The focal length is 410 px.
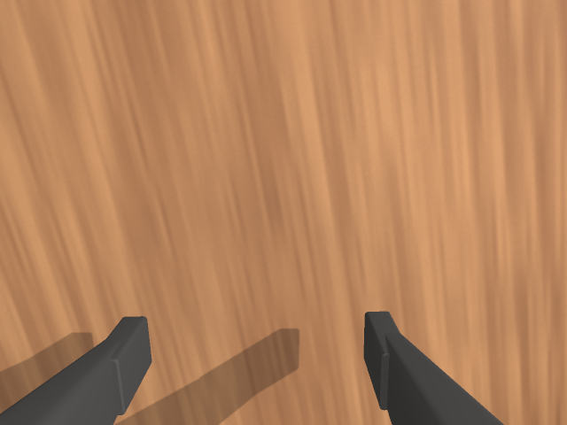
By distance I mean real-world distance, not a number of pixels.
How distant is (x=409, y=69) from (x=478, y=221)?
5.7cm

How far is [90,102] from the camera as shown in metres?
0.130

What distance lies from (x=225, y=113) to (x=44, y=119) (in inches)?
2.28

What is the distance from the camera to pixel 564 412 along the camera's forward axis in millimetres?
161

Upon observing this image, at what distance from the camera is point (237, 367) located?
15.4 centimetres

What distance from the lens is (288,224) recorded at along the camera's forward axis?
140 mm

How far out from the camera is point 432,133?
0.436 ft

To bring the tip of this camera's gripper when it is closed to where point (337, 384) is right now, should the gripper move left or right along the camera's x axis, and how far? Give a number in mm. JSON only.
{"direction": "right", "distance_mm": 29}

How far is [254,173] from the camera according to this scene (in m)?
0.136

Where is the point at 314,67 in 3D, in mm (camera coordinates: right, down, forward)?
(10, -45, 127)

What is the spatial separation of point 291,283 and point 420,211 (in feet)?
0.169

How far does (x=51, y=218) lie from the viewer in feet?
0.456

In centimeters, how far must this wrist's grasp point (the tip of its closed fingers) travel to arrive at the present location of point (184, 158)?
6.2

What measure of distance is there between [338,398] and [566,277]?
9.4cm

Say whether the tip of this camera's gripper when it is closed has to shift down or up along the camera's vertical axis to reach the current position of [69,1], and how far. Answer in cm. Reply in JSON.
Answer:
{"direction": "up", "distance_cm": 10.2}

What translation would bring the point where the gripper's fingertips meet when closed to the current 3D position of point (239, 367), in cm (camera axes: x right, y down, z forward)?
(-0.8, 1.9, 2.7)

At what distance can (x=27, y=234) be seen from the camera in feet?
0.461

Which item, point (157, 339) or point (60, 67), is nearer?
point (60, 67)

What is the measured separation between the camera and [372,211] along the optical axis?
0.457 ft

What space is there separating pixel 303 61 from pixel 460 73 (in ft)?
0.162

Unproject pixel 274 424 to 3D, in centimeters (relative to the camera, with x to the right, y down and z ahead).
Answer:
(-0.4, 8.4, 16.1)

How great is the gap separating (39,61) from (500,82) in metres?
0.144

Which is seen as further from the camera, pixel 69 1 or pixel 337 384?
pixel 337 384

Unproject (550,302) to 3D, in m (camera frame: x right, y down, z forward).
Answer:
(0.097, 0.033, 0.149)
